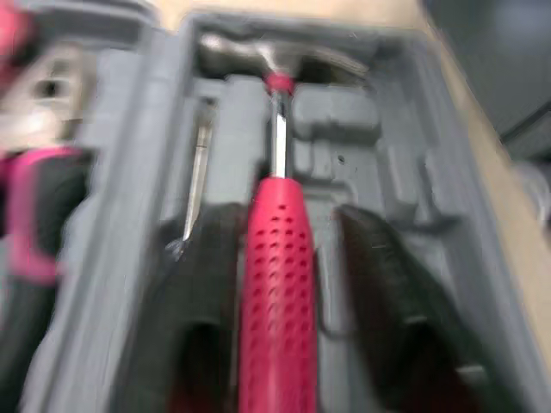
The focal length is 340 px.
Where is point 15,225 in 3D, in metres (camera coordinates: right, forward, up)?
(-0.071, 0.091, -0.005)

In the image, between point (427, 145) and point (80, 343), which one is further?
point (427, 145)

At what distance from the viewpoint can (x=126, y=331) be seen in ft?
0.266

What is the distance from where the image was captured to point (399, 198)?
4.49 inches

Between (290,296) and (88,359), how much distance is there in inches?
1.93

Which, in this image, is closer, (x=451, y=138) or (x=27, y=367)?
(x=27, y=367)

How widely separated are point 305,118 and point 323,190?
1.08 inches

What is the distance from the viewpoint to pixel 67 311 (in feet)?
0.265

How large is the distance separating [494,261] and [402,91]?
81mm

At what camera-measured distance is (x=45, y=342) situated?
0.079 m

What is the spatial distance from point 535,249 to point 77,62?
0.189 meters

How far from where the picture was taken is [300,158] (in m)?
0.123

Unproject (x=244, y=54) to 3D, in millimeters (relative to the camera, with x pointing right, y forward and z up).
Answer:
(-13, 136, 61)

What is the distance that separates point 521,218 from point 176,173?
133 millimetres

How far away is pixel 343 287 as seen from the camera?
0.090 meters

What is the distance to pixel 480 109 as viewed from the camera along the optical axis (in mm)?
168

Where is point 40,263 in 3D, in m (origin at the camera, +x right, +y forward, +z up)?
(-0.062, 0.089, -0.015)

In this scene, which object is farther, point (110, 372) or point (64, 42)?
point (64, 42)

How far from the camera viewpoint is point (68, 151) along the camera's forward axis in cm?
10.5

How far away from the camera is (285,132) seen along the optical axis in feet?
0.393
